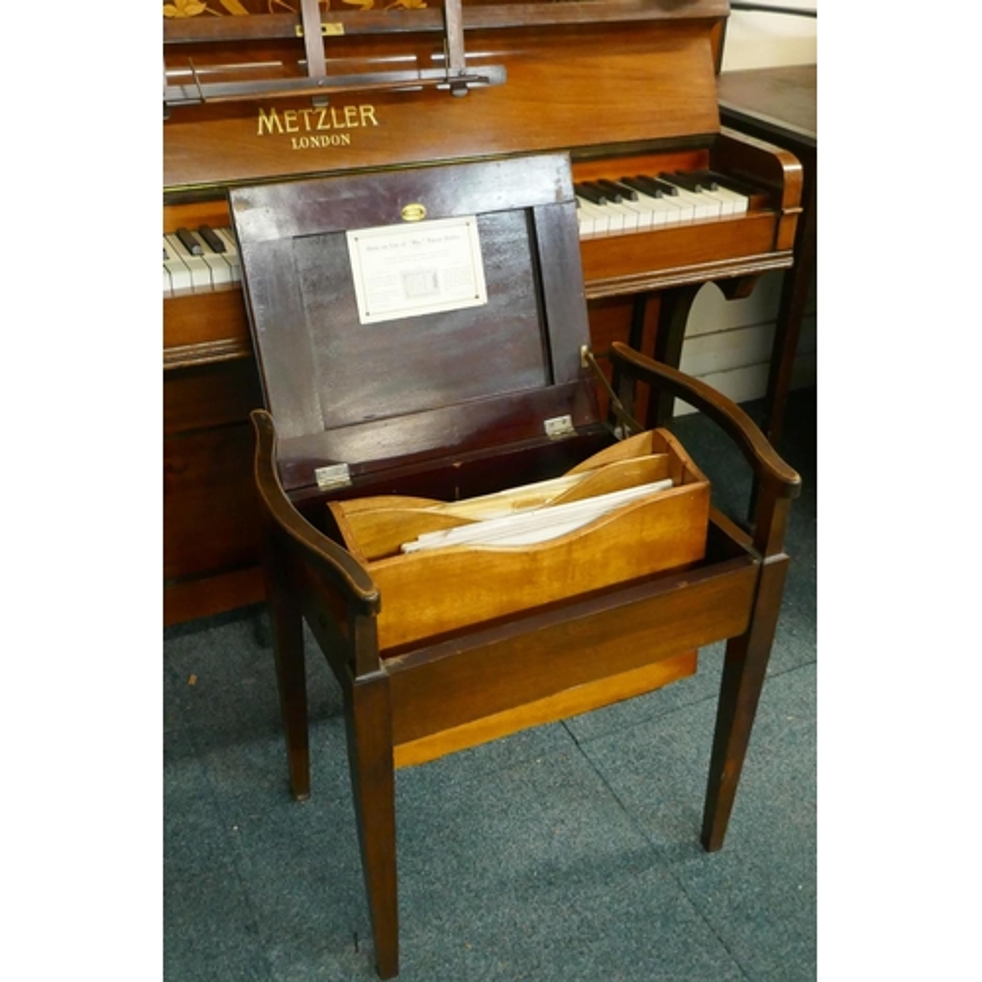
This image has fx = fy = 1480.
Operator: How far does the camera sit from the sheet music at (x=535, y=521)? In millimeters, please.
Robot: 1919 mm.
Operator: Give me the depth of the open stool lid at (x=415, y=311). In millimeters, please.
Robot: 2122 mm.
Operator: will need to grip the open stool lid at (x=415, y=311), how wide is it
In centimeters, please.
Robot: 47 cm.
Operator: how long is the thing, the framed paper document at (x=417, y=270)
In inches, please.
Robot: 7 in.
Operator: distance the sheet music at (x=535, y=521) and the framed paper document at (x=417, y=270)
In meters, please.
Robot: 0.44 m.
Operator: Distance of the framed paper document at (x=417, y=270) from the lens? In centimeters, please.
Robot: 211 cm.
